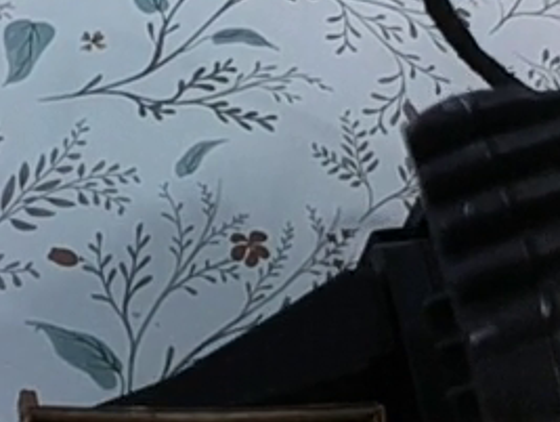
proximity winner point (x=292, y=196) vs point (x=382, y=246) ... point (x=382, y=246)
point (x=128, y=385) distance from point (x=292, y=196) ... 9 centimetres
nearer of point (x=99, y=154) and point (x=128, y=385) ... point (x=128, y=385)
depth reading for point (x=82, y=211) ... 23 centimetres
sensor-to-point (x=198, y=80) distance ... 27 centimetres
point (x=428, y=408) depth ... 12 centimetres
Euclidean distance point (x=382, y=246) to point (x=99, y=154) ... 13 centimetres
